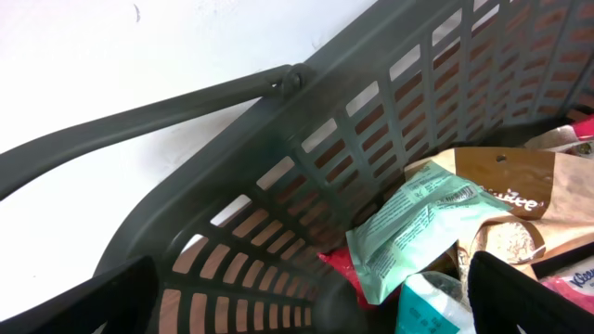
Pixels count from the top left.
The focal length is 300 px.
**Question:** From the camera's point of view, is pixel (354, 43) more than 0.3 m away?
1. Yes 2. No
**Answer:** 2. No

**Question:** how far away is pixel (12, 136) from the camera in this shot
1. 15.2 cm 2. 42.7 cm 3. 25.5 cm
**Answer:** 3. 25.5 cm

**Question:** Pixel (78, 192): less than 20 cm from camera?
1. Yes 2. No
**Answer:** 2. No

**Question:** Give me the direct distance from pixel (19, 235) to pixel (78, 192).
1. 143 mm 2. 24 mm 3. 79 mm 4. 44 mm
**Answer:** 3. 79 mm

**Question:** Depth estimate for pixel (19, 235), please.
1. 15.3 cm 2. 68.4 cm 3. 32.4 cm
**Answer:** 3. 32.4 cm

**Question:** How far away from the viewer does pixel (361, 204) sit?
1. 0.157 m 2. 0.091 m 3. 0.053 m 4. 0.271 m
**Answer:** 4. 0.271 m

